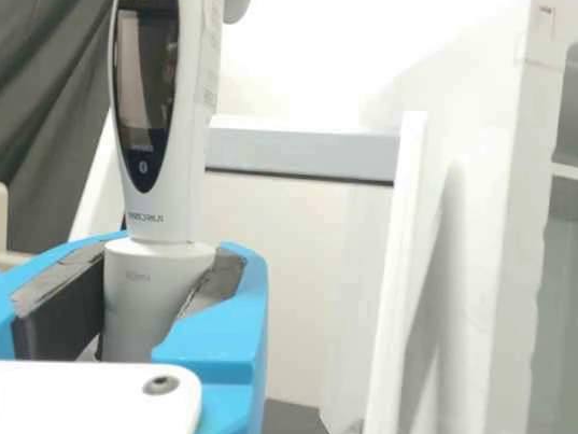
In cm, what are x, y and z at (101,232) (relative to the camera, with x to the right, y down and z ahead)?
(-16.6, 1.3, 42.7)

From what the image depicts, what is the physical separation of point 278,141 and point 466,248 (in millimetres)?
177

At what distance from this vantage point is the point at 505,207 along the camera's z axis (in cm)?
31.7

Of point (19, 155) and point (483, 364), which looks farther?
point (19, 155)

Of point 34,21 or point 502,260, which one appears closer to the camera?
point 502,260

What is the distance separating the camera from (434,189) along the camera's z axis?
16.29 inches

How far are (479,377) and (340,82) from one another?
0.91 metres

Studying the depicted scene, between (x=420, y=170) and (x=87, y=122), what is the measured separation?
105.5 centimetres

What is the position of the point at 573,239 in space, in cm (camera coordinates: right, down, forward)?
(37.9, 3.0, 61.5)

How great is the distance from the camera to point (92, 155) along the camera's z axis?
1218 millimetres

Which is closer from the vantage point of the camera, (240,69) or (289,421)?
(289,421)

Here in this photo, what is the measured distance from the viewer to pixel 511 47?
33.1 cm

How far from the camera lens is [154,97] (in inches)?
4.28

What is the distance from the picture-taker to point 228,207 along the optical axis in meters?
1.24

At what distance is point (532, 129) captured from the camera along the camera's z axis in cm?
32.0

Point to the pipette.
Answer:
(194, 96)

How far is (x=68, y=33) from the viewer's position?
1.11 metres

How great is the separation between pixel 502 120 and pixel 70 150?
1091mm
